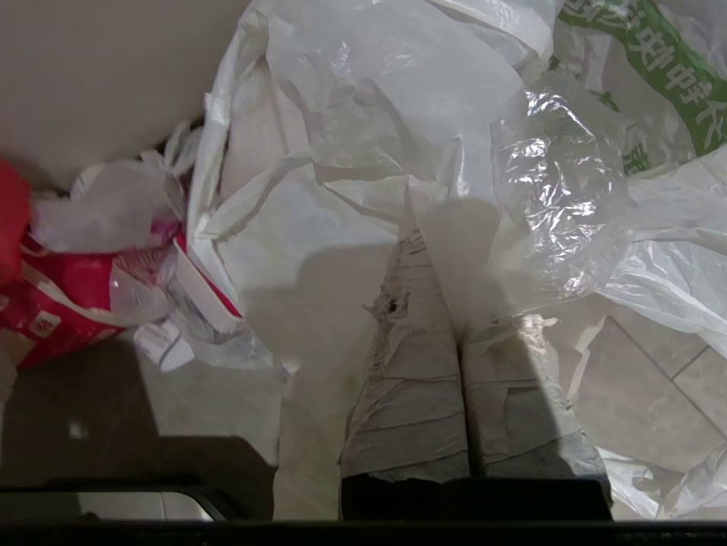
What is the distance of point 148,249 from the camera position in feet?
2.44

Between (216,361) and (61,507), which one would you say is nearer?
(61,507)

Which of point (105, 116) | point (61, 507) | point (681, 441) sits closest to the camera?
point (61, 507)

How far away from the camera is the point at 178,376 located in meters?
0.76

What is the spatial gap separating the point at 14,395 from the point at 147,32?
576 mm

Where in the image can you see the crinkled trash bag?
[560,174]

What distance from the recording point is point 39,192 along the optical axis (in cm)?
79.1

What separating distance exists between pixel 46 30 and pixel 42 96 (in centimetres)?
9.3

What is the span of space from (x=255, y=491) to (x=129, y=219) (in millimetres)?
408

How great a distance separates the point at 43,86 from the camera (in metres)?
0.68

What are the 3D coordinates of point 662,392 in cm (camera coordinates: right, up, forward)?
(42.0, -16.8, 64.8)

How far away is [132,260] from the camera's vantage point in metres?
0.73

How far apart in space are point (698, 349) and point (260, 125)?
28.40 inches

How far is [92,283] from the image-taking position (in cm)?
71.5

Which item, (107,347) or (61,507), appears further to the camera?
(107,347)

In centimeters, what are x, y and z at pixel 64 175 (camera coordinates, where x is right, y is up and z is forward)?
(-46.4, 15.2, 79.7)

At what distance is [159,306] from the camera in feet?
2.34

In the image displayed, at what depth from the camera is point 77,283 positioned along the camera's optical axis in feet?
2.31
